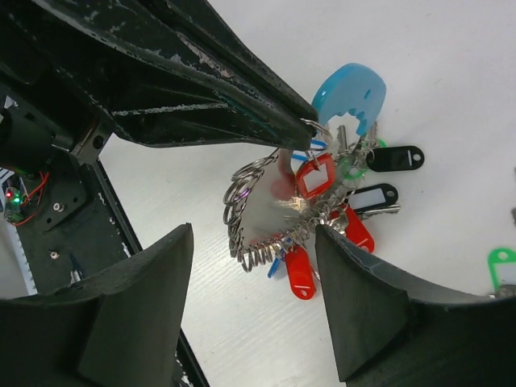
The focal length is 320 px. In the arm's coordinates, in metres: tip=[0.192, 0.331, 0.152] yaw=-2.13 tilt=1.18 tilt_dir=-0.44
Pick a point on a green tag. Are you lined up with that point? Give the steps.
Green tag: at (502, 258)
Spot straight below the gripper: (264, 236)
Error right in the picture ~ 0.157 m
Error up in the picture ~ -0.006 m
Picture right, in the arm's axes = (cos(yaw), sin(yaw)) = (cos(-2.13), sin(-2.13)) = (-0.531, -0.848)
Picture up, in the arm's axes = (-sin(yaw), cos(yaw)) = (0.848, -0.531)
Move = error right * picture right + error up * picture up = 0.157 * (-0.531, -0.848) + (-0.006) * (0.848, -0.531) = (-0.088, -0.130) m
New position = tip + move = (0.192, 0.331) + (-0.088, -0.130) = (0.104, 0.201) m
Distance to move = sqrt((-0.088)**2 + (-0.130)**2) = 0.157 m
Lined up (within 0.02 m)? 0.157 >= 0.02, so no
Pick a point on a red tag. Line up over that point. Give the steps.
Red tag: at (296, 258)
Spot straight below the gripper: (264, 236)
Error right in the picture ~ 0.003 m
Error up in the picture ~ -0.004 m
Picture right, in the arm's axes = (cos(yaw), sin(yaw)) = (cos(-2.13), sin(-2.13)) = (-0.531, -0.848)
Picture up, in the arm's axes = (-sin(yaw), cos(yaw)) = (0.848, -0.531)
Move = error right * picture right + error up * picture up = 0.003 * (-0.531, -0.848) + (-0.004) * (0.848, -0.531) = (-0.005, 0.000) m
New position = tip + move = (0.192, 0.331) + (-0.005, 0.000) = (0.187, 0.331) m
Distance to move = sqrt((-0.005)**2 + 0.000**2) = 0.005 m
Lined up before the move (within 0.02 m)? 0.005 < 0.02, so yes
